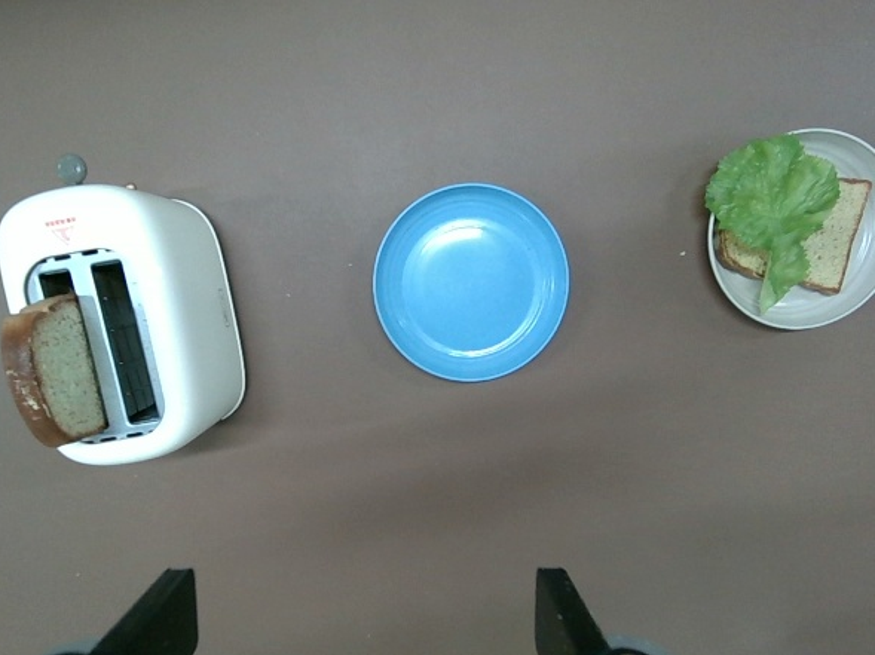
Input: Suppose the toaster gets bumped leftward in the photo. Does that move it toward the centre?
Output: No.
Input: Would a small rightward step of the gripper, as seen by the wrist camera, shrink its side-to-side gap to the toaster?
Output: No.
